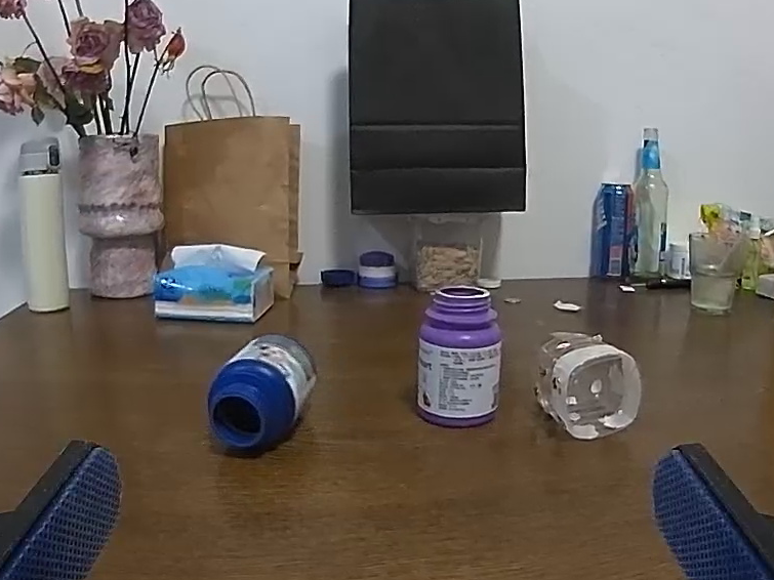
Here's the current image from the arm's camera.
Prompt: If the blue bottle near <260, 389> were exchanged with the flower vase, would the blue bottle near <260, 389> have to travel leftward in the camera's view? Return JSON.
Response: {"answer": "yes"}

Prompt: Explaining to a person looking back at the camera: is the blue bottle near <260, 389> on their left or right relative to the flower vase? Return JSON.
Response: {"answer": "left"}

